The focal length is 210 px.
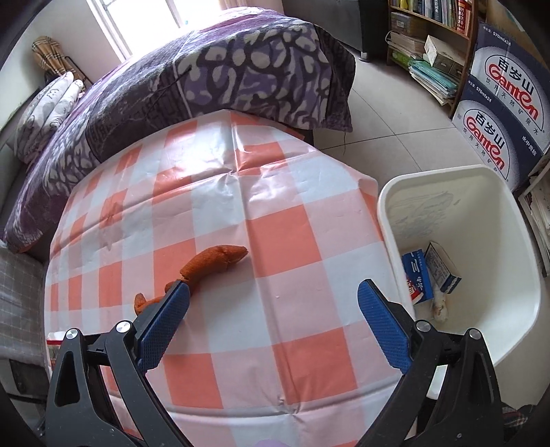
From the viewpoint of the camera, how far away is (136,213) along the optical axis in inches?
8.92

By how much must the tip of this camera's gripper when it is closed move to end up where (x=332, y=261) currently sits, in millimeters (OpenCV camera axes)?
(45, -7, 36)

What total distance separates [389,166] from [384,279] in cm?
45.4

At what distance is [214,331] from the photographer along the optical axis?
0.16 meters

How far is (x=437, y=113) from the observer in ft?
1.79

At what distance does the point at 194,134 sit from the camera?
0.28 meters

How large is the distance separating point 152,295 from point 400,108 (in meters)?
0.86

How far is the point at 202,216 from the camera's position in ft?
0.68

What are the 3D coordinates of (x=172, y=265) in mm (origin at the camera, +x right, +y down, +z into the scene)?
(-104, 42, 193)

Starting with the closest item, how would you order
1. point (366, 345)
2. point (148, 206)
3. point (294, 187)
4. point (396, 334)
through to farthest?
point (396, 334) < point (366, 345) < point (294, 187) < point (148, 206)

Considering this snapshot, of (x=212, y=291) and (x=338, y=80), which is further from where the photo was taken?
(x=338, y=80)

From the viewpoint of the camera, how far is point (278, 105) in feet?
1.12

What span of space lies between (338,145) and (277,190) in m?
0.44

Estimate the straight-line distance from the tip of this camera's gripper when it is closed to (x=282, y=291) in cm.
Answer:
3.8

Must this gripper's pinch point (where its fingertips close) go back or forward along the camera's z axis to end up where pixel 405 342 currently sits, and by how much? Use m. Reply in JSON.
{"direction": "back", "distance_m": 0.070}

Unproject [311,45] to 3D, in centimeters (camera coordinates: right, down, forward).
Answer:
(6.6, -32.0, 27.5)

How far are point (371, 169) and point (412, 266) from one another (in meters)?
0.28

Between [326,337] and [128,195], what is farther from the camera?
[128,195]

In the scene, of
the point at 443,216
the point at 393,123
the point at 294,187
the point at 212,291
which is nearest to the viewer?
the point at 212,291

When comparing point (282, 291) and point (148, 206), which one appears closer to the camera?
point (282, 291)

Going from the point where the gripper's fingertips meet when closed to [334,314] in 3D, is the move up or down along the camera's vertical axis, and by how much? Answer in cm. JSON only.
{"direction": "down", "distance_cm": 3.2}

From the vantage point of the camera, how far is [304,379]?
0.13m

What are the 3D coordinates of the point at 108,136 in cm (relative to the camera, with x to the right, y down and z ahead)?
(-35.4, -18.7, 31.7)

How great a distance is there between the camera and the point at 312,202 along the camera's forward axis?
0.631ft

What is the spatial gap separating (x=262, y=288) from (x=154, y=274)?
0.12 m

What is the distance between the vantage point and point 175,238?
204mm

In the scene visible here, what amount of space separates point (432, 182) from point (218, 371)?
0.28m
